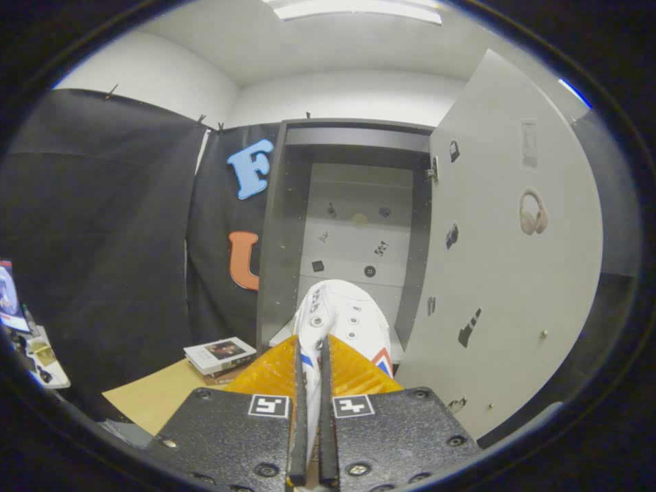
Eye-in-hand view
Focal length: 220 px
**From this vantage point, how far off is the shoe cabinet @ (353, 225)? Tell me briefly.**
Maybe 0.724 meters.

**The shoe cabinet @ (353, 225) from the light wooden worktop @ (158, 396), distance? Tell me briefly.**
My estimate is 0.951 meters.

**What's the straight distance from point (251, 203) over to point (421, 158)? Tell me briefly.**
Straight line: 0.821 meters.

**Say the depth of the light wooden worktop @ (158, 396). Tell me briefly.**
Close to 0.395 meters.

**Give the depth of point (173, 299) relative to the camera. Tell me briefly.**
It's roughly 0.924 meters from the lens.

**Estimate the camera's range to point (387, 210). Tell me briefly.**
Close to 0.710 meters.

